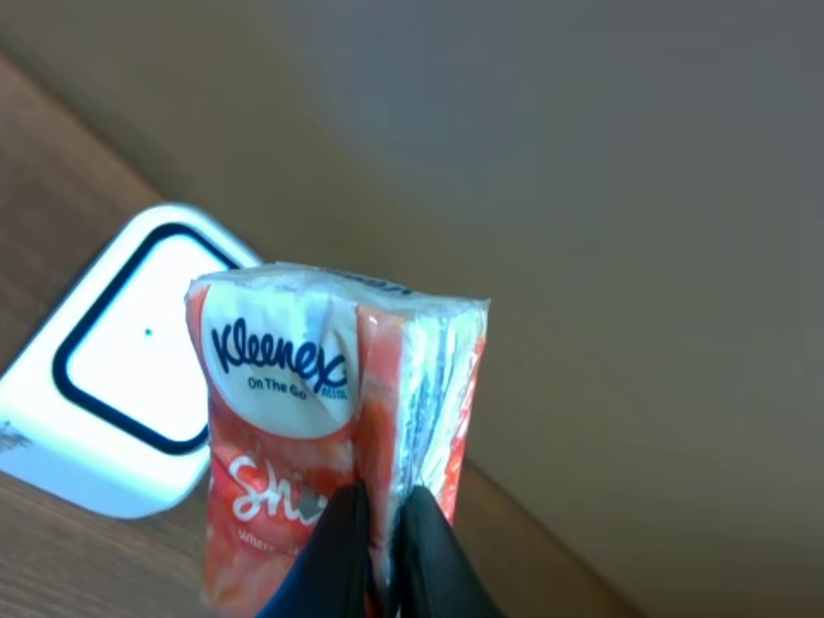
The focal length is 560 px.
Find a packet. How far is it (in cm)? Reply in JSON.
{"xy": [339, 352], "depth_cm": 8.9}
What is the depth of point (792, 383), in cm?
31.7
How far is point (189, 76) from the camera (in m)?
0.268
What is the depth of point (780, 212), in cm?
23.9
